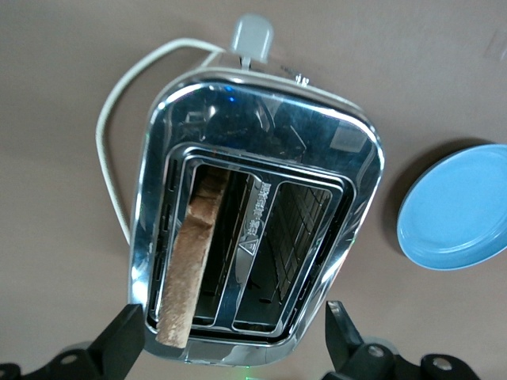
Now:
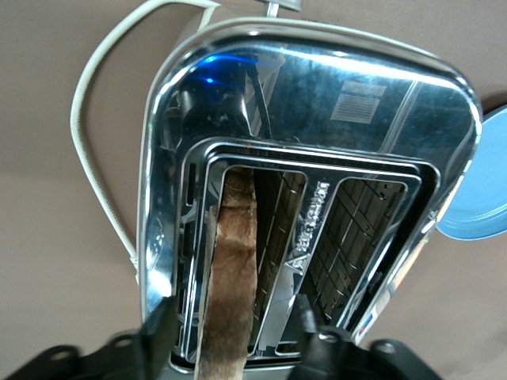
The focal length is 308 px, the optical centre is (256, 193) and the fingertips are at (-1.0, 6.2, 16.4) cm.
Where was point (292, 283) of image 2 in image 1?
[245, 263]
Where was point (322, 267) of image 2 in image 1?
[281, 260]
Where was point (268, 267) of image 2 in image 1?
[230, 249]
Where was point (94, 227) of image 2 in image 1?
[103, 220]
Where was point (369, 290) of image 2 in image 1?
[311, 281]
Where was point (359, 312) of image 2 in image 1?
[302, 299]
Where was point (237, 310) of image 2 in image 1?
[190, 261]
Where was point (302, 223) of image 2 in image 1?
[251, 213]
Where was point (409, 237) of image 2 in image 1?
[337, 236]
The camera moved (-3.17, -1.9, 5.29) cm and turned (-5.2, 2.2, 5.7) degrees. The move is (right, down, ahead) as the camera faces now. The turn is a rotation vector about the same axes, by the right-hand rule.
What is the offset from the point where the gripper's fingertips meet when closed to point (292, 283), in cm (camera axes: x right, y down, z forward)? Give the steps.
Same point in image 1: (245, 263)
Lens distortion: small
Without the rotation = (245, 263) rotated by (5.2, -2.2, -5.7) degrees = (239, 236)
Disparity in x = 239 - 292 = -53 px
Pixels from centre = 239 - 256 = -17 px
Depth = (focal length * move right - pixels from centre * move ahead) / disparity = (308 * (-3.17) - (-17) * 5.29) / (-53) = (-976.36 - (-89.93)) / (-53) = -886.43 / (-53) = 16.7 cm
Right of the camera = (x - centre x) * depth / focal length = (292 - 256) * 16.7 / 308 = 2.0 cm
Down from the camera = (y - centre y) * depth / focal length = (283 - 193) * 16.7 / 308 = 4.9 cm
From the fingertips = (right, down, depth) - fingertips = (2.0, 4.9, 16.7) - (-1.0, 6.2, 16.4) = (3.0, -1.3, 0.3) cm
Would closing now pinch that exact spot? maybe
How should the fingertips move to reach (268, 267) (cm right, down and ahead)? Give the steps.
Same point in image 1: (230, 249)
Lens distortion: small
Without the rotation = (230, 249) rotated by (5.2, -2.2, -5.7) degrees = (223, 224)
Disparity in x = 223 - 268 = -45 px
Pixels from centre = 223 - 256 = -33 px
Depth = (focal length * move right - pixels from centre * move ahead) / disparity = (308 * (-3.17) - (-33) * 5.29) / (-45) = (-976.36 - (-174.57)) / (-45) = -801.79 / (-45) = 17.8 cm
Right of the camera = (x - centre x) * depth / focal length = (268 - 256) * 17.8 / 308 = 0.7 cm
Down from the camera = (y - centre y) * depth / focal length = (267 - 193) * 17.8 / 308 = 4.3 cm
From the fingertips = (right, down, depth) - fingertips = (0.7, 4.3, 17.8) - (-1.0, 6.2, 16.4) = (1.7, -1.9, 1.4) cm
Would closing now pinch that exact spot? no
